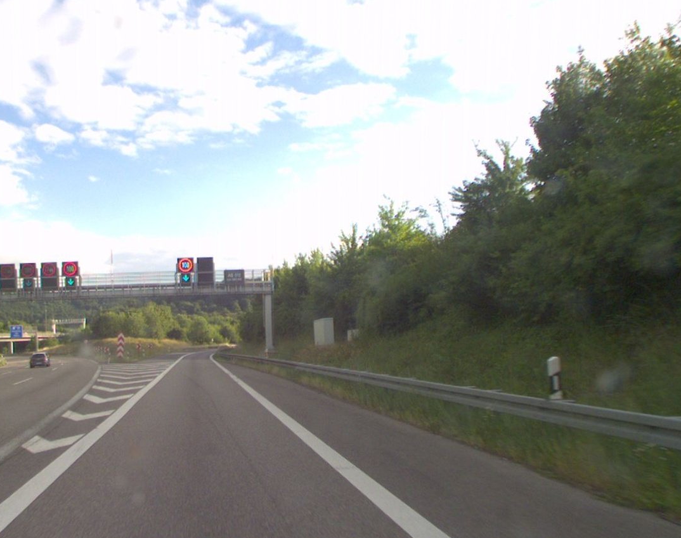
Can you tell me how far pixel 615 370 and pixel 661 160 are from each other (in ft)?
14.6

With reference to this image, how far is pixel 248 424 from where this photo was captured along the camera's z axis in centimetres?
1168

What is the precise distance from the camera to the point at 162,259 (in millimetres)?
50388

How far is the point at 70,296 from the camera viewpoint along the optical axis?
1912 inches

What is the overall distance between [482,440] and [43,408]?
10.3m

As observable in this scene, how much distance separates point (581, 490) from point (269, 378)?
22.6 meters

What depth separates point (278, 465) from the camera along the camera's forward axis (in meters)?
7.69

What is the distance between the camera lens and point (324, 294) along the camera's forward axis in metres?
45.4

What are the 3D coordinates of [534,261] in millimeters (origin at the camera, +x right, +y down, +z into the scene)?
(4824, -95, 18327)

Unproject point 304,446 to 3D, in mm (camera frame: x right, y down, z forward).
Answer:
(-603, 2681, 9322)

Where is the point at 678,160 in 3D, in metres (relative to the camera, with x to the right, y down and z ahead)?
(6.73, -2.11, 15.48)

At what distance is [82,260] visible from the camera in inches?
1932

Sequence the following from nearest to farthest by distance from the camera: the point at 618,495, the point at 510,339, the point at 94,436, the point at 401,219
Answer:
the point at 618,495 < the point at 94,436 < the point at 510,339 < the point at 401,219

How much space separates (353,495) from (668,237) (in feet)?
34.0

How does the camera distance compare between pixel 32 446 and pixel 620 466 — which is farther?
pixel 32 446

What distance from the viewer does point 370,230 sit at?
4309 centimetres

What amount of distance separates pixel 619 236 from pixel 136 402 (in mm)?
12096

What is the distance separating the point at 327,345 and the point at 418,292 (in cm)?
993

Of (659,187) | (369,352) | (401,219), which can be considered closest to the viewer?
(659,187)

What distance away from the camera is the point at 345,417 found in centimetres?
1328

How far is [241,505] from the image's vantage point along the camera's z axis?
561cm

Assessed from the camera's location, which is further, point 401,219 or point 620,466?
point 401,219

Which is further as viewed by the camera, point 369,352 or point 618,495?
point 369,352
